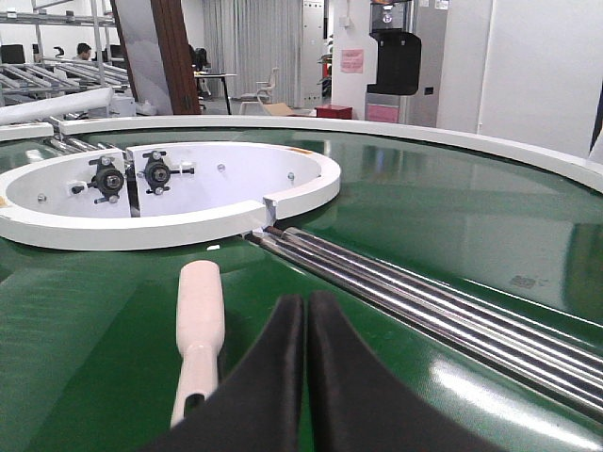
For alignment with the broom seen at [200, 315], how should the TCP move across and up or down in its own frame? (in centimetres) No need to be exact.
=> You'd move 8 cm left and 14 cm down.
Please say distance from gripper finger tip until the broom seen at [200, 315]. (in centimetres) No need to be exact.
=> Distance is 27 cm.
